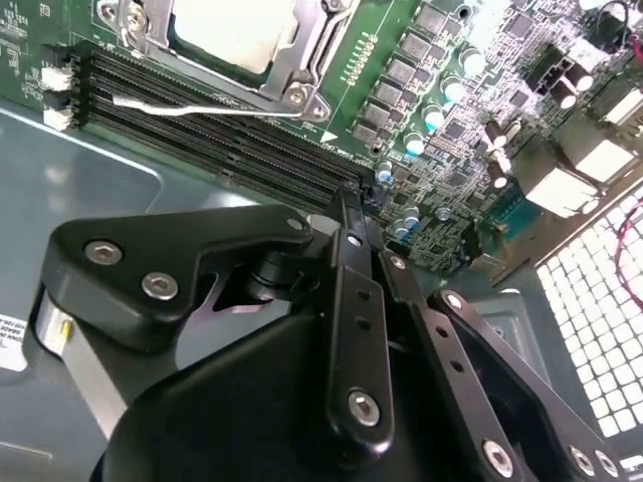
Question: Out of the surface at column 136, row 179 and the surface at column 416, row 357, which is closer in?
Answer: surface at column 416, row 357

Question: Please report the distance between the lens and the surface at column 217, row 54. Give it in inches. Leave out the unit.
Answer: 6.3

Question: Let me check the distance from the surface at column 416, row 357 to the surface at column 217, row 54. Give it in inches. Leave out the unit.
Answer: 5.4

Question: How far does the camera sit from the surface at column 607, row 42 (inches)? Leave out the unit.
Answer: 5.3

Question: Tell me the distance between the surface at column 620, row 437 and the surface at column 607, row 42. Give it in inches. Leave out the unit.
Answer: 5.1

